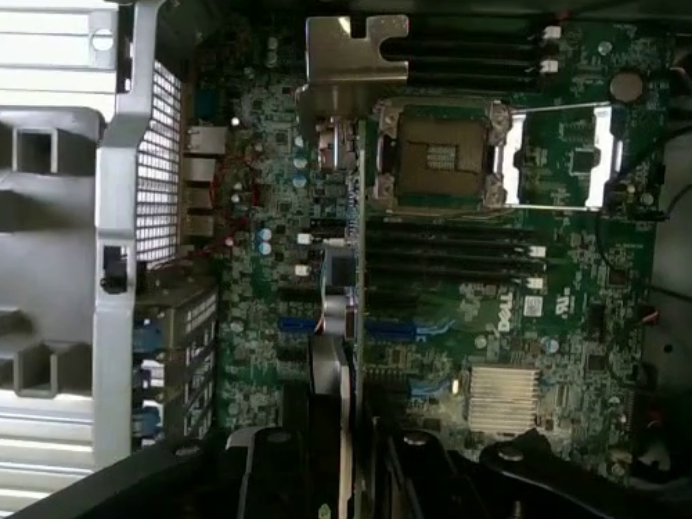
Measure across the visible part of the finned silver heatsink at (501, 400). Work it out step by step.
True span ≈ 4.4 cm
Endpoints: (469, 399), (535, 403)
Span in pixels = √((535 - 469)² + (403 - 399)²) = 66 px
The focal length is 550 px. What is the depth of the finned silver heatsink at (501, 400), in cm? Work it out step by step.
Distance from the camera = focal length × true span / span in pixels = 550 × 4.4 / 66 = 36.7 cm
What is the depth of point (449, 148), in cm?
35.1
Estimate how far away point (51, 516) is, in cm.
8.1
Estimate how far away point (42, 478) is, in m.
0.411
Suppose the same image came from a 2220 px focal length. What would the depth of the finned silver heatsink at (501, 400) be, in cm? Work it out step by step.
Distance from the camera = focal length × true span / span in pixels = 2220 × 4.4 / 66 = 148.0 cm
